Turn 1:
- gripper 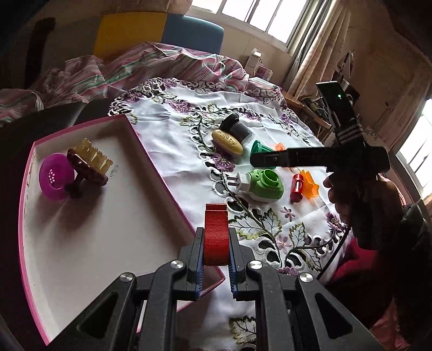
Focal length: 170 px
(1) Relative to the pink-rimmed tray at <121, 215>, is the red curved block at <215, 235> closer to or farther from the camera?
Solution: Closer
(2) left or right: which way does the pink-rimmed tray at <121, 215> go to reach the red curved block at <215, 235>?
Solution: Right
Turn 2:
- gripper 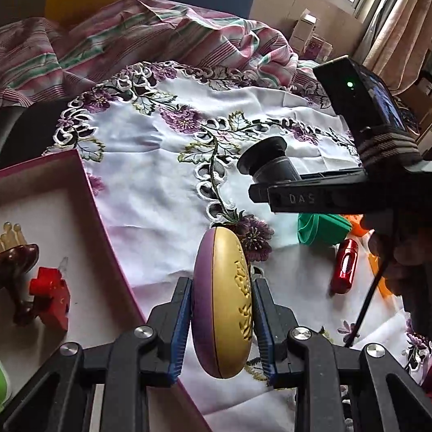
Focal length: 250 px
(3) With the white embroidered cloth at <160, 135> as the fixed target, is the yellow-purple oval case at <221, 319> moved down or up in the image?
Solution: Up
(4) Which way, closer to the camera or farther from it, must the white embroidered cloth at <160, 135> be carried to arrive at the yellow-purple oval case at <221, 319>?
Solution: Closer
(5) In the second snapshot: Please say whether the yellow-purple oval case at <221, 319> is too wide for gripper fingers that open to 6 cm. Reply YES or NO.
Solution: NO
